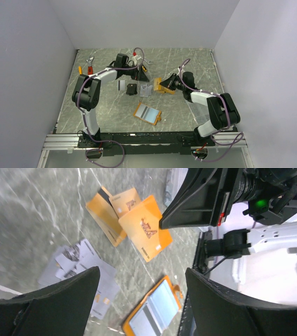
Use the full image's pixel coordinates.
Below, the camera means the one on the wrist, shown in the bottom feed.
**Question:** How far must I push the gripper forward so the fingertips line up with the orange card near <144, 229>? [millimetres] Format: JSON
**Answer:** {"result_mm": 70}

